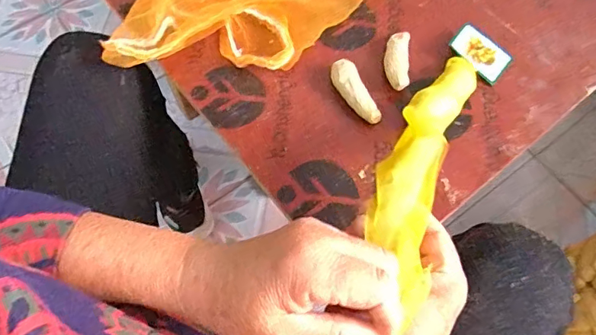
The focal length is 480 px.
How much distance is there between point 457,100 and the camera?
0.45m

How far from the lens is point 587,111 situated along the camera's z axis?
3.452 ft

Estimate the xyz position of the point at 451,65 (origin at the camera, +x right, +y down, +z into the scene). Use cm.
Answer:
(15.0, -10.0, 47.1)

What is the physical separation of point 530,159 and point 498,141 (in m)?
0.61

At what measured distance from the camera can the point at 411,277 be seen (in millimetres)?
307

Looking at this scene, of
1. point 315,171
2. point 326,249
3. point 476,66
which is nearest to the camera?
point 326,249

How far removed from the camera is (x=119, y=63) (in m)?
0.45

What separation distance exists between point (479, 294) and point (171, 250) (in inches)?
10.26

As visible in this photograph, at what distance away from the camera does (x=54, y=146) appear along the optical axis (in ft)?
1.49

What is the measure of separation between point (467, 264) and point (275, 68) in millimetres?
254

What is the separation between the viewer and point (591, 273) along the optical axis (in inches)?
29.83

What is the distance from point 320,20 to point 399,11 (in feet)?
0.29

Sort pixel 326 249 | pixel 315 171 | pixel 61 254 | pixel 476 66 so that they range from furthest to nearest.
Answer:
pixel 476 66, pixel 315 171, pixel 61 254, pixel 326 249

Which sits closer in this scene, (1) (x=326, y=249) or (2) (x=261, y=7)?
(1) (x=326, y=249)

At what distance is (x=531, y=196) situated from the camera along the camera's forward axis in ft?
3.14

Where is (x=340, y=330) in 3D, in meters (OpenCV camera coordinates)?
(0.022, 0.087, 0.255)

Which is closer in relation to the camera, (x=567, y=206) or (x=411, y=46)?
(x=411, y=46)

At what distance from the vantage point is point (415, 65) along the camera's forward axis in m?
0.49

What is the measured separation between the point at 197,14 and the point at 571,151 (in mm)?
857

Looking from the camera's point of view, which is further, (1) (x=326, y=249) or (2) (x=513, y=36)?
(2) (x=513, y=36)

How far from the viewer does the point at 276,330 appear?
9.73 inches

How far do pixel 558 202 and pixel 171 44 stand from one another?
82.5cm

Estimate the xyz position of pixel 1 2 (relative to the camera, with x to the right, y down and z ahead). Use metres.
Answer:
(-0.687, -0.382, 1.116)
